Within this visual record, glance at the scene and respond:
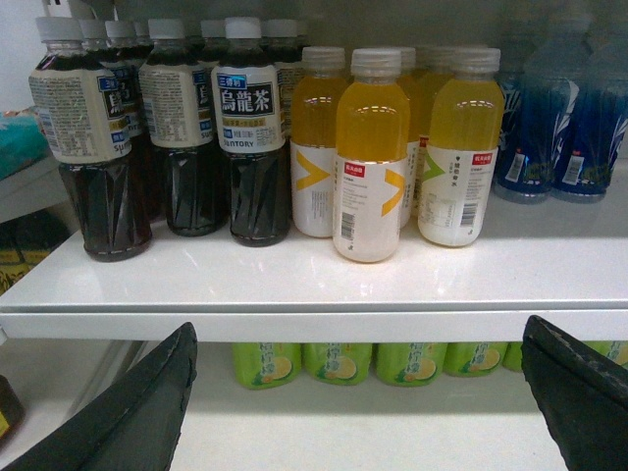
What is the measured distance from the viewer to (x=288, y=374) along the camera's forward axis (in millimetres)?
531

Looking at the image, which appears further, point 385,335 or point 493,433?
point 493,433

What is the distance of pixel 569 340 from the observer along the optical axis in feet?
0.280

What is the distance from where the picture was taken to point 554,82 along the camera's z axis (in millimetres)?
446

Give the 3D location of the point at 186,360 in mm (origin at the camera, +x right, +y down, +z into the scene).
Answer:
(-31, 27, 91)

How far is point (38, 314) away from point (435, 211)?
36.5 centimetres

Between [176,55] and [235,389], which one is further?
[235,389]

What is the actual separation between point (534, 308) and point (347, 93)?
0.240 meters

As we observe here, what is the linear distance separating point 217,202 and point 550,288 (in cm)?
33.3

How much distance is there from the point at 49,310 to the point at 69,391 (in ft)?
1.002

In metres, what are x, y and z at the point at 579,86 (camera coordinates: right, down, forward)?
(0.306, -0.187, 0.461)

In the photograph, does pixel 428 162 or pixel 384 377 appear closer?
pixel 428 162

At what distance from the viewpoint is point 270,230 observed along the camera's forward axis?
396 mm

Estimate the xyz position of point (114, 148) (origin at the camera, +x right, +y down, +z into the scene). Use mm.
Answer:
(-179, -83, 338)

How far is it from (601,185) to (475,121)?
0.276 meters

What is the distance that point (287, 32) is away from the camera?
378 millimetres

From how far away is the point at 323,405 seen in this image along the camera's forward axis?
54.4cm

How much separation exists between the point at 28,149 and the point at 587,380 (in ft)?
1.818

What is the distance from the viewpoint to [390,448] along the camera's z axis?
0.492 m

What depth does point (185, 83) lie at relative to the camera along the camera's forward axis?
34.9 centimetres

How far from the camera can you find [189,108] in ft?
1.179
